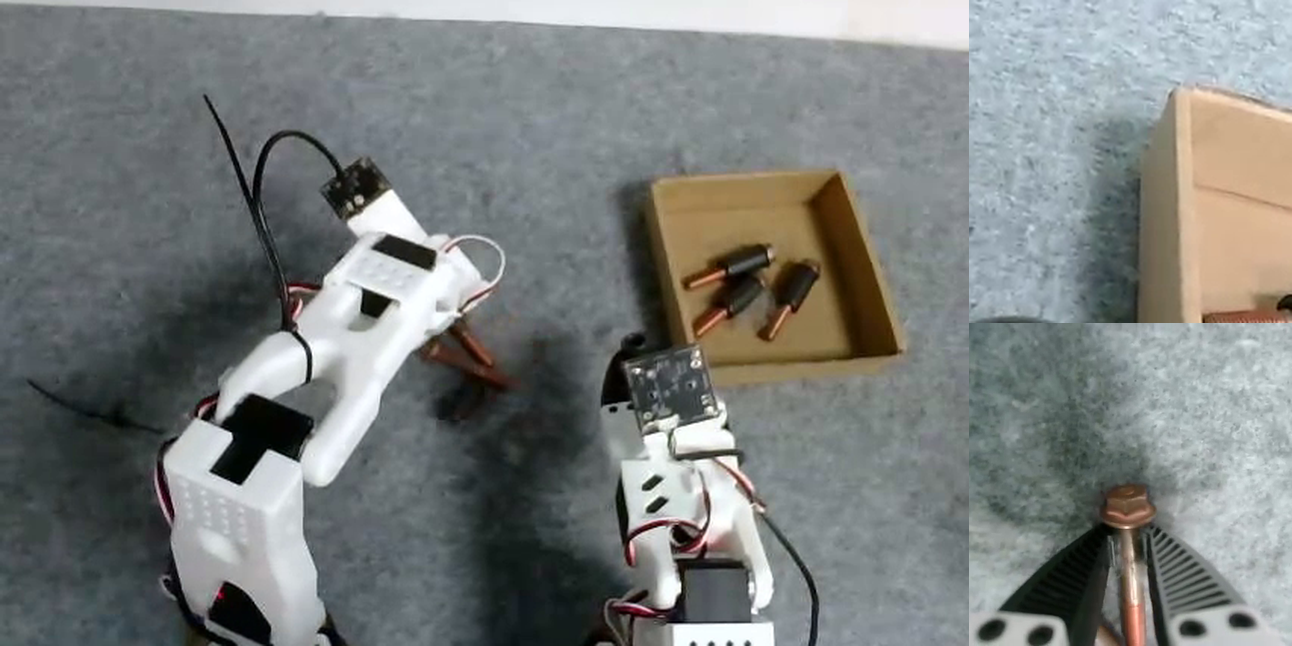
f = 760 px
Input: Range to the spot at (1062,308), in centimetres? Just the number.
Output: 22.8
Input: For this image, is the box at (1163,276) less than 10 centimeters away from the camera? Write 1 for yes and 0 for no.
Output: 0
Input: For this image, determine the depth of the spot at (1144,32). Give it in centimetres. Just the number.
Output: 35.3
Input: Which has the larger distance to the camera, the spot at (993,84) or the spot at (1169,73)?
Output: spot at (1169,73)
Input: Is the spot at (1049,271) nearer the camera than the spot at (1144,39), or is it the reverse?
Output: spot at (1049,271)
